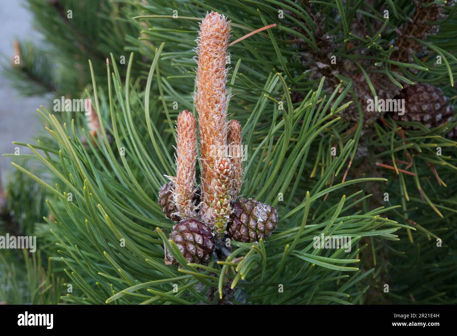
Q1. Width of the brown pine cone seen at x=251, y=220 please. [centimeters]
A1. Best guess: 2.7 cm.

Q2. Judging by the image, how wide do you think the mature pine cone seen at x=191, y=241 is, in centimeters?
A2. roughly 2.7 cm

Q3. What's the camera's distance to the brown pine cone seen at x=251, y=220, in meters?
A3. 0.389 m.

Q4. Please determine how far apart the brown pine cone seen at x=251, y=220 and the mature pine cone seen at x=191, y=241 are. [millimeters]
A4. ~40 mm

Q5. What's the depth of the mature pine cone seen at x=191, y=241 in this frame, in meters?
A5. Approximately 0.376 m.

